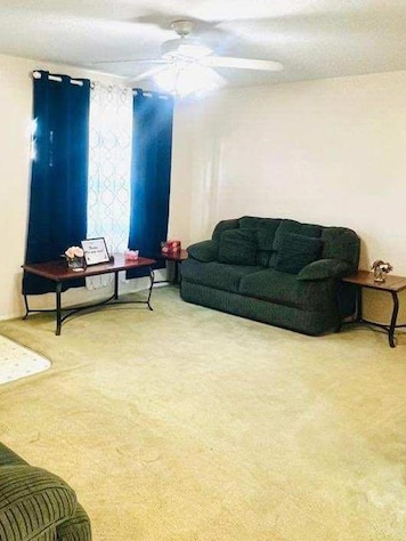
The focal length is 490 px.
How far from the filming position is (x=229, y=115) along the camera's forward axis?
18.5 ft

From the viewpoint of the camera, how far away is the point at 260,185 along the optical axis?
5.55m

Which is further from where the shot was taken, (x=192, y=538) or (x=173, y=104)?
(x=173, y=104)

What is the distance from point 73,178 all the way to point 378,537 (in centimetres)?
372

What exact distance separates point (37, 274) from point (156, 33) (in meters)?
2.31

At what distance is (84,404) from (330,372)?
181cm

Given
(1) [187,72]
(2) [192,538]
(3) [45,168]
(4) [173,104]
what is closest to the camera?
(2) [192,538]

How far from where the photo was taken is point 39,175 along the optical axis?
435cm

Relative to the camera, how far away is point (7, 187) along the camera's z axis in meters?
4.21

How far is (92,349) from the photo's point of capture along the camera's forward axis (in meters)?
3.86

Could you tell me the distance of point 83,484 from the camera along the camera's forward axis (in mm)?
2276

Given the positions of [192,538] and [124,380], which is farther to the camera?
[124,380]

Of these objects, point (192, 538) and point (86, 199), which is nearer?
point (192, 538)

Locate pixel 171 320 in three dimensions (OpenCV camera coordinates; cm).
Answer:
(-32, 46, 472)

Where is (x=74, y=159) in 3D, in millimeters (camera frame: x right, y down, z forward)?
(-1264, -1099, 4589)

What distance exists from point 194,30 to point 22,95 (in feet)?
6.20

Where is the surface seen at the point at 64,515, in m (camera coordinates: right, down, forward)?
(-0.36, 0.63, 1.28)

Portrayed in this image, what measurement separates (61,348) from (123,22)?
2.46 meters

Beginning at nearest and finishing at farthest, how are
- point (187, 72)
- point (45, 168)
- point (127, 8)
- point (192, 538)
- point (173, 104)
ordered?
point (192, 538), point (127, 8), point (187, 72), point (45, 168), point (173, 104)

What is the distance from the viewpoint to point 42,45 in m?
3.60

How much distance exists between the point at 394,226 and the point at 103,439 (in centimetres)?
339

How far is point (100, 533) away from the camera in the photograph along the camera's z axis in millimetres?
2018

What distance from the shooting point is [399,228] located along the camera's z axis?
471cm
